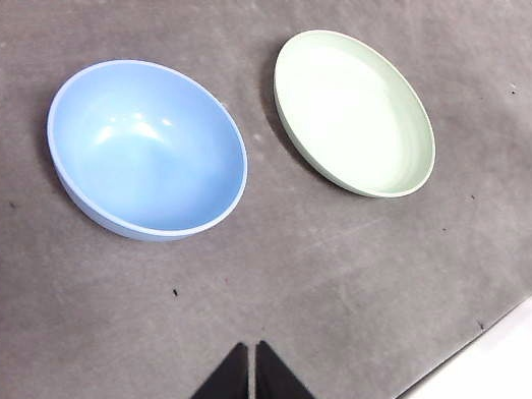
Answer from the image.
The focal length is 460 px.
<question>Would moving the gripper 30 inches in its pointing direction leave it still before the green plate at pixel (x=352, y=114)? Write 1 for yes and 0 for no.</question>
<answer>0</answer>
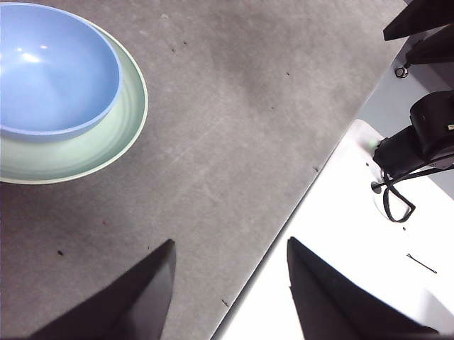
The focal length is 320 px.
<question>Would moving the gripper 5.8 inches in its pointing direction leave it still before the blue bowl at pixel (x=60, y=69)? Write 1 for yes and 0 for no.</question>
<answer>1</answer>
